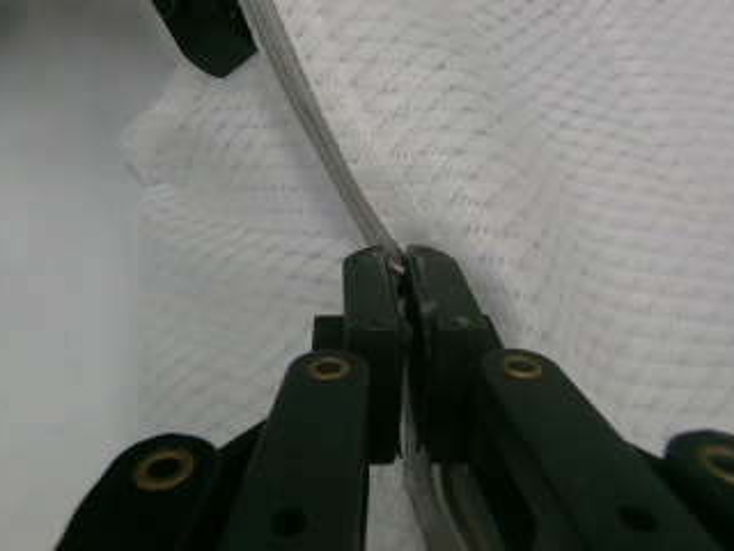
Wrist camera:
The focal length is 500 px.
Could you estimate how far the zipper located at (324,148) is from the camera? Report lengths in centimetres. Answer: 11.2
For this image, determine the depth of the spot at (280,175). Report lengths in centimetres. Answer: 13.3
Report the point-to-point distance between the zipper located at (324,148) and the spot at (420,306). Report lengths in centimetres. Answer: 4.9
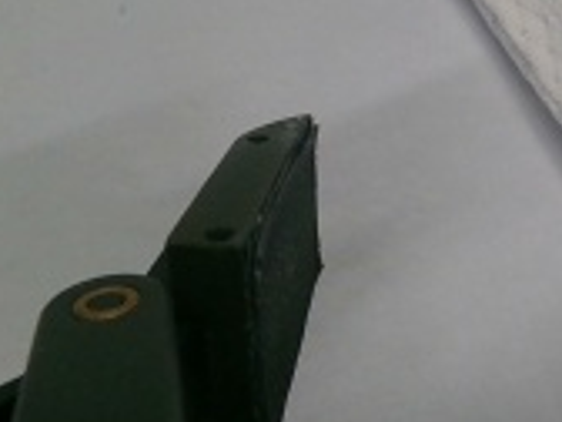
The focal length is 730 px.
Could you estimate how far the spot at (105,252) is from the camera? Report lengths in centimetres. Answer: 14.1
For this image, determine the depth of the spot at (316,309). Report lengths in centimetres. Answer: 14.2
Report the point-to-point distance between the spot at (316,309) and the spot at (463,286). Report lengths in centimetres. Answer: 3.0
